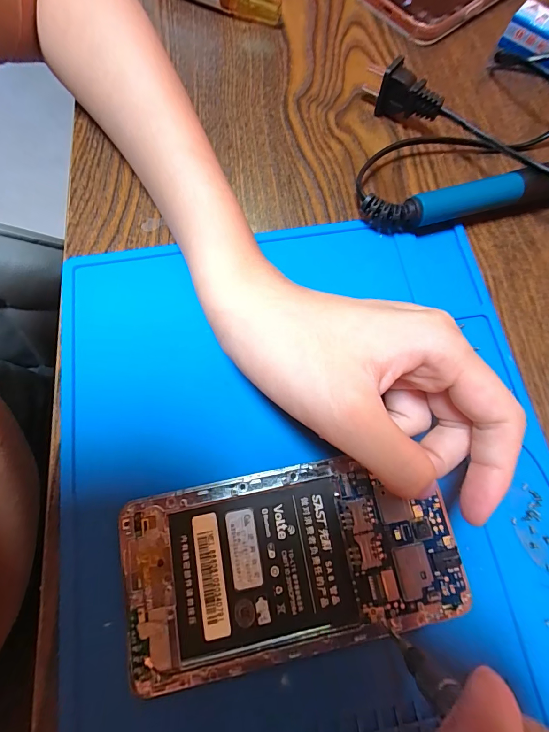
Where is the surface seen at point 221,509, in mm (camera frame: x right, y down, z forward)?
(-23, 62, 157)

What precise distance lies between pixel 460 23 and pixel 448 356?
289 mm

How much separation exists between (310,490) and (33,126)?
5.420 feet

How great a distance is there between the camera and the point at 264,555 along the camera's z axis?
154 millimetres

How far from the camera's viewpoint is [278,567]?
153mm

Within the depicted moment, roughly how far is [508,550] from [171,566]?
0.487ft

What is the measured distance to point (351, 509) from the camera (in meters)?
0.155

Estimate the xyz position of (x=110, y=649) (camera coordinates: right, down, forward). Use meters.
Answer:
(-0.066, 0.114, 0.148)

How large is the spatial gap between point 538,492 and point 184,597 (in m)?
0.166

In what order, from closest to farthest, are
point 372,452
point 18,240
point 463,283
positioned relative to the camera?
1. point 372,452
2. point 463,283
3. point 18,240

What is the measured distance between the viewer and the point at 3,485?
251mm

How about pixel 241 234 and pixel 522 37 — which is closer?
pixel 241 234

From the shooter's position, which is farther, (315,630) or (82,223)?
(82,223)

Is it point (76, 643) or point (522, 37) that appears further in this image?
point (522, 37)

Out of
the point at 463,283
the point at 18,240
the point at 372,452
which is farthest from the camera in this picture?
the point at 18,240

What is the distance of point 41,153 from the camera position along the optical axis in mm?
1235

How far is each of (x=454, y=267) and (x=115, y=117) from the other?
0.201 metres

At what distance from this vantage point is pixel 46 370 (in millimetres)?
489

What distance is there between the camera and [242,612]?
14.9 centimetres

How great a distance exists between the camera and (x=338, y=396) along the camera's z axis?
0.363 feet

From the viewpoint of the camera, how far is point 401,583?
5.90 inches

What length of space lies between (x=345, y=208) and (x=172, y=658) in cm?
23.3

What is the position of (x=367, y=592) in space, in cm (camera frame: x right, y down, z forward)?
(3.9, 9.3, 14.9)
